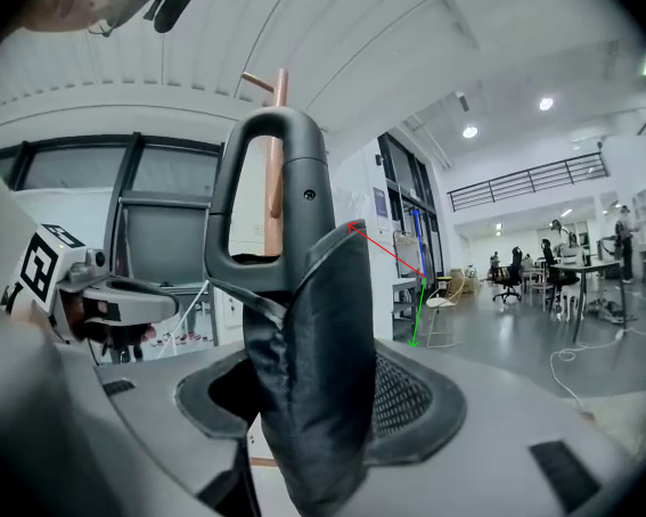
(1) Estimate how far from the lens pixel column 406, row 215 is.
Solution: Roughly 12.4 feet.
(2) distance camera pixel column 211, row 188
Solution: Pixel column 211, row 188 sits about 5.1 feet away.
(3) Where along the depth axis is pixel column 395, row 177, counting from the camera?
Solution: It's 11.5 feet away.
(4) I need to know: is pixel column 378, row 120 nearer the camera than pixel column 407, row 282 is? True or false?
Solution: True.
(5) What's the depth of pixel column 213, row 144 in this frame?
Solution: Roughly 4.7 feet.
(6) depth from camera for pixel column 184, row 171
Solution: 4.4 feet, roughly.
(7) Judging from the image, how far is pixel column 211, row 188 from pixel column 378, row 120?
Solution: ~6.1 feet
